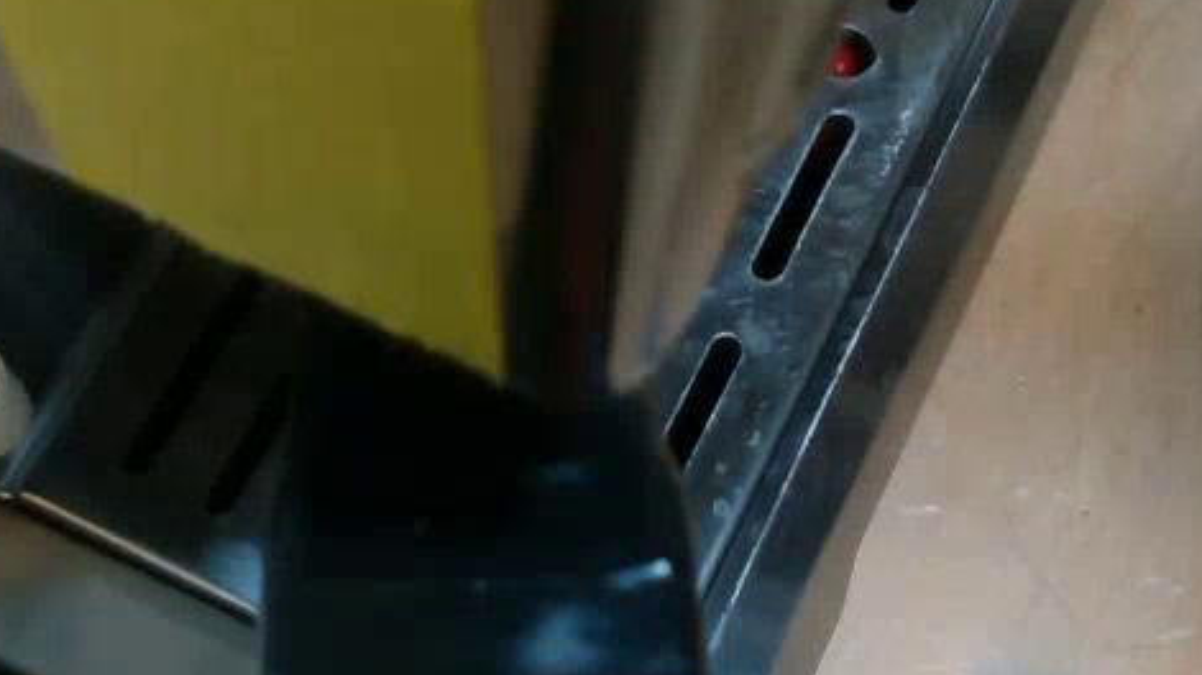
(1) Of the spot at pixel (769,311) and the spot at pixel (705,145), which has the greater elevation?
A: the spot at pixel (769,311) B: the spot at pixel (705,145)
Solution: B
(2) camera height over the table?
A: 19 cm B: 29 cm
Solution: B
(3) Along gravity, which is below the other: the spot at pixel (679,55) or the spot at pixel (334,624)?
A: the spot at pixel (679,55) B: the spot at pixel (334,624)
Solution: B
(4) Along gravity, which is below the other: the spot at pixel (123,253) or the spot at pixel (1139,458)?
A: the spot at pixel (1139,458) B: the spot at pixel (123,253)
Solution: A
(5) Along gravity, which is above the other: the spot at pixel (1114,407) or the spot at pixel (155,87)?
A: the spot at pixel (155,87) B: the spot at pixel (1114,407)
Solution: A
